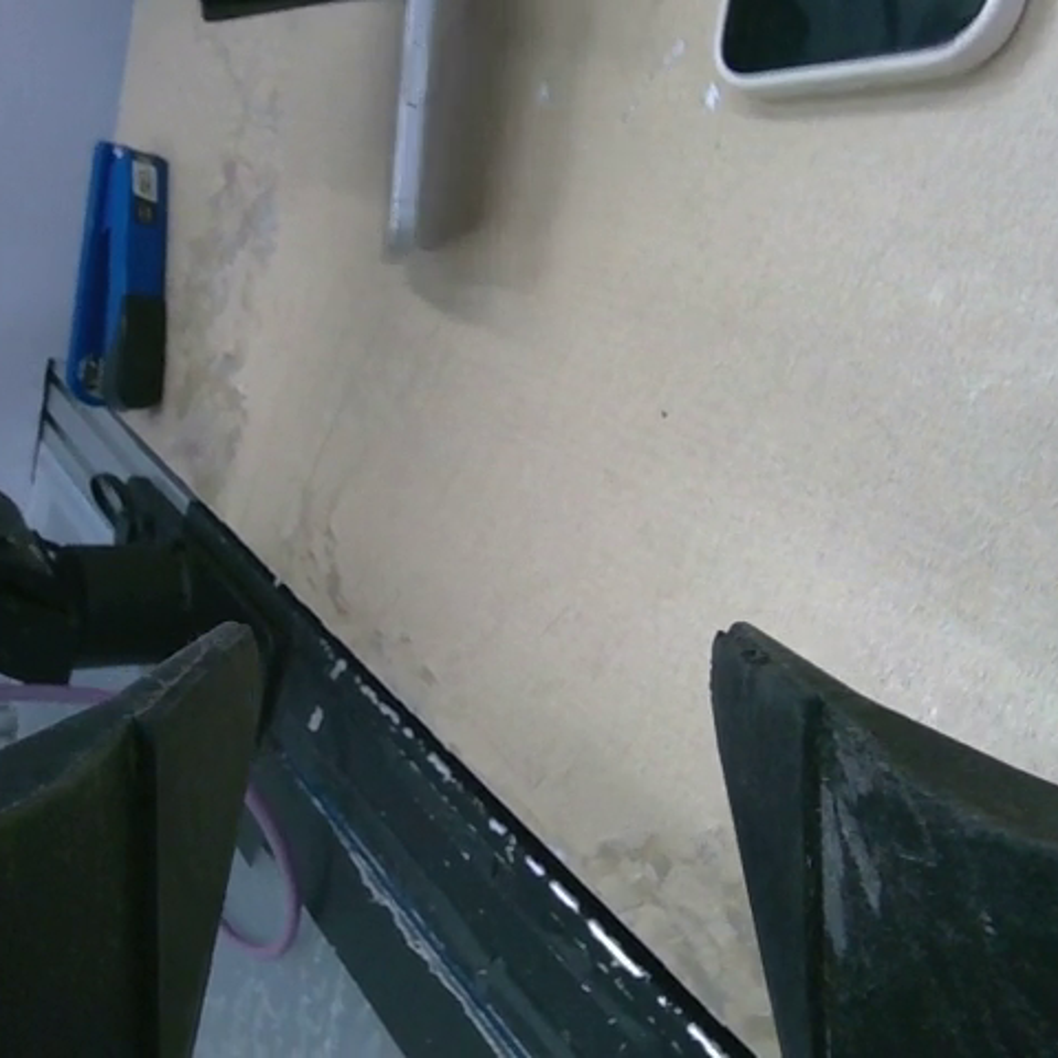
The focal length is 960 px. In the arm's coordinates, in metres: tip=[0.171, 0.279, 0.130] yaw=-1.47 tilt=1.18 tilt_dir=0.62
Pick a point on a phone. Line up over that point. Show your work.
Phone: pixel (799, 45)
Spot straight below the gripper: (882, 621)
Offset right in the image ≈ -0.010 m
Offset up in the image ≈ 0.139 m
Image right, in the arm's axes = (cos(yaw), sin(yaw)) = (cos(-1.47), sin(-1.47)) = (0.101, -0.995)
Image up, in the arm's axes = (-sin(yaw), cos(yaw)) = (0.995, 0.101)
Move = offset right × image right + offset up × image up = -0.010 × (0.101, -0.995) + 0.139 × (0.995, 0.101) = (0.137, 0.024) m
New position = tip + move = (0.171, 0.279) + (0.137, 0.024) = (0.308, 0.303) m
Distance to move = √(0.137² + 0.024²) = 0.139 m
Lined up before the move (within 0.02 m)? 0.139 ≥ 0.02, so no
